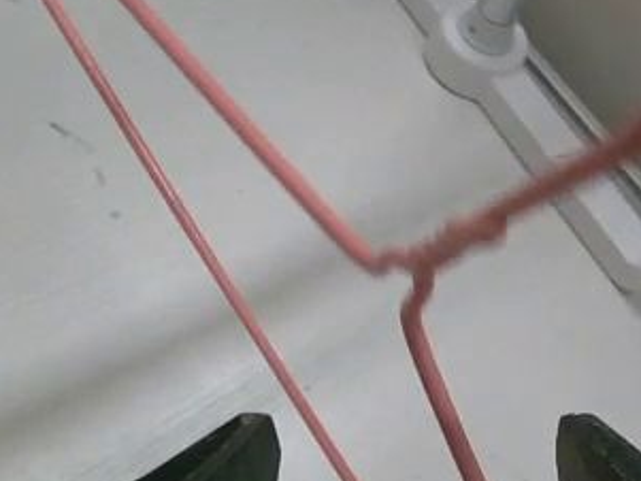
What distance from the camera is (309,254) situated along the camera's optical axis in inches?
16.71

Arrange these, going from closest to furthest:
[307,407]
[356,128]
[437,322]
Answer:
[307,407]
[437,322]
[356,128]

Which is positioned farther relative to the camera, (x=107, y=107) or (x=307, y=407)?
(x=107, y=107)

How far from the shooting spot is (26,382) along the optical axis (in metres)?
0.362

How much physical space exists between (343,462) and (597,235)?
0.202 meters

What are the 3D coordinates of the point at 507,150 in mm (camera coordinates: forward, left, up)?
(493, -111, 54)

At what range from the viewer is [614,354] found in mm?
435

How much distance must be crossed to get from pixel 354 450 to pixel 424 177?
0.544 ft

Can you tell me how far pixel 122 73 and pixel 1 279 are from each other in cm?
13.2

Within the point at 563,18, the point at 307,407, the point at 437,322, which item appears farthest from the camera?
the point at 563,18

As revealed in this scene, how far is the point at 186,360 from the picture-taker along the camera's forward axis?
1.249ft

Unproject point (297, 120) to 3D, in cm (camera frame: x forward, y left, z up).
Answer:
(46.8, 1.1, 6.4)

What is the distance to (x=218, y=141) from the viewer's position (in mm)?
448

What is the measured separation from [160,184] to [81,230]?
1.69 inches

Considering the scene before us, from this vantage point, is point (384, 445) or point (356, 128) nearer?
point (384, 445)

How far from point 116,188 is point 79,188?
0.016 meters

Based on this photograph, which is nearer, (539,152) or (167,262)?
(167,262)

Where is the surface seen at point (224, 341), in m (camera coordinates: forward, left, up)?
(0.390, 0.043, -0.047)

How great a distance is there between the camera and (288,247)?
1.392 ft

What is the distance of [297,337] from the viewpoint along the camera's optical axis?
399 millimetres

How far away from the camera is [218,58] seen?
47.8cm

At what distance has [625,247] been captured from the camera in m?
0.451
